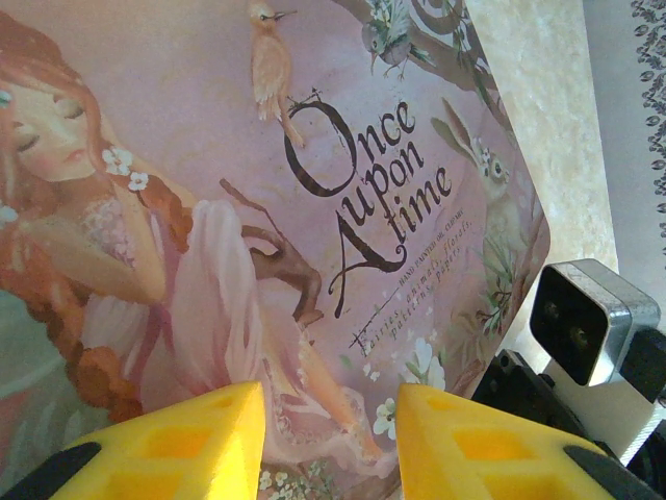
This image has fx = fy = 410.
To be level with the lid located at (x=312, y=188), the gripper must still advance 4.1 cm.
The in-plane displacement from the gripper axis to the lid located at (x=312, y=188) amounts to 0.5 cm to the left and 3.8 cm up.
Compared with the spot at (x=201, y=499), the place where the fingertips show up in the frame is higher.
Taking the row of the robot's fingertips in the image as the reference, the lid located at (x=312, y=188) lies above it.
